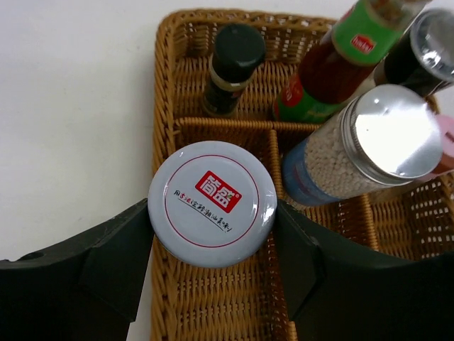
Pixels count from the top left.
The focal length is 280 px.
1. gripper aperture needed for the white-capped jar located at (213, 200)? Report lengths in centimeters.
It's about 6.1 centimeters across.
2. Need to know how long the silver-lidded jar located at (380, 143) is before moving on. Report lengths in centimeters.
It's 11.8 centimeters long.
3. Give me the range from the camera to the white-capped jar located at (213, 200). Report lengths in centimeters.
Roughly 13.3 centimeters from the viewpoint.
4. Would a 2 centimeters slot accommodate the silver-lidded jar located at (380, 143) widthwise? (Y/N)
N
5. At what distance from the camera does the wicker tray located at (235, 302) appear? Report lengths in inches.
The camera is 10.1 inches from the wicker tray located at (235, 302).
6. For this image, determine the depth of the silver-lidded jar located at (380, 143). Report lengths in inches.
6.0 inches.
